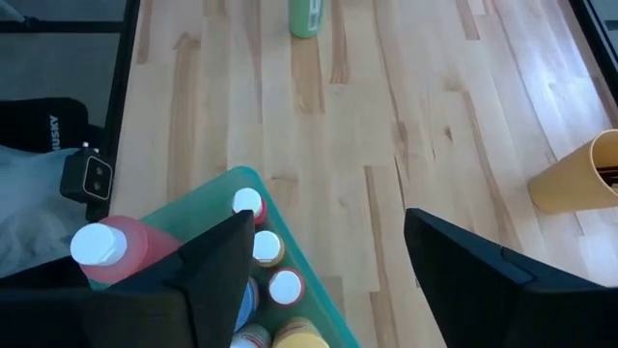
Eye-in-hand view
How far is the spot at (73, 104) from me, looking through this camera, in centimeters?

67.5 centimeters

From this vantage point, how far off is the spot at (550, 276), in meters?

0.061 meters

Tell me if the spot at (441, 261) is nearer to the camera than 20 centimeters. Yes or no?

yes

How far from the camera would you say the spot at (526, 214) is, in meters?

0.406 meters

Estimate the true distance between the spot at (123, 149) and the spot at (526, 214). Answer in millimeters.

532 millimeters

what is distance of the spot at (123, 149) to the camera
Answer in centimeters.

40.5 centimeters

